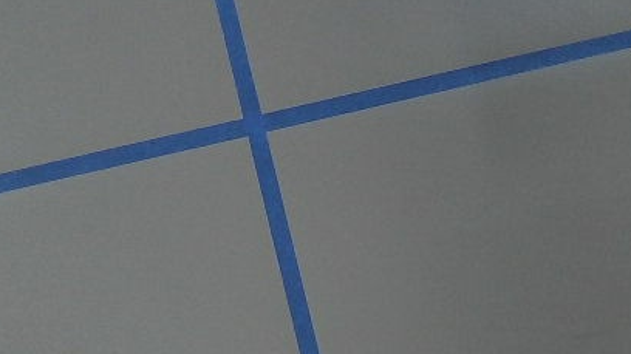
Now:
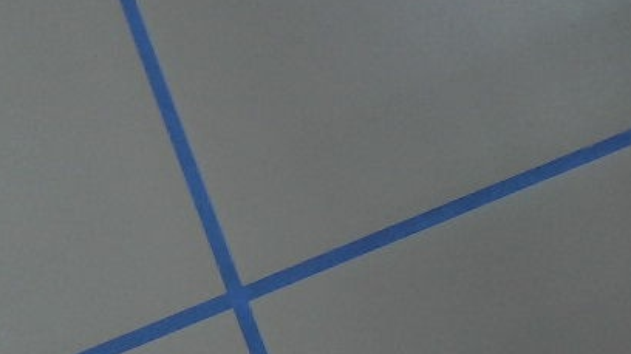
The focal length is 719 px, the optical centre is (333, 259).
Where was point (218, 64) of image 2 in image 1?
out of view
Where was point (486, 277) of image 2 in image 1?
[527, 147]
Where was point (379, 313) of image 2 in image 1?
[406, 167]
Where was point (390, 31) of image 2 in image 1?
out of view
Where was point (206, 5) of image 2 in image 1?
out of view
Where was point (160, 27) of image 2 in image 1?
out of view
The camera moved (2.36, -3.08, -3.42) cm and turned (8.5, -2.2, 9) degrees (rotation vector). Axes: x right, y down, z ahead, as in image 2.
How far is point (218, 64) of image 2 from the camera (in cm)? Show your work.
In image 1: out of view, so can't triangulate
Depth by eye ≈ 45.8 cm
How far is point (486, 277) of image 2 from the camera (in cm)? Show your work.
In image 1: (527, 147)
Lens distortion: small
Corrected for the turn = (527, 147) rotated by (-8.5, 2.2, -9) degrees = (542, 223)
Disparity in x = 542 − 486 = 56 px
Pixels from centre = 542 − 333 = 209 px
Depth = (focal length × move right − pixels from centre × move ahead) ÷ disparity = (719 × 2.36 − 209 × (-3.42)) ÷ 56 = (1696.84 − (-714.78)) ÷ 56 = 2411.62 ÷ 56 = 43.1 cm
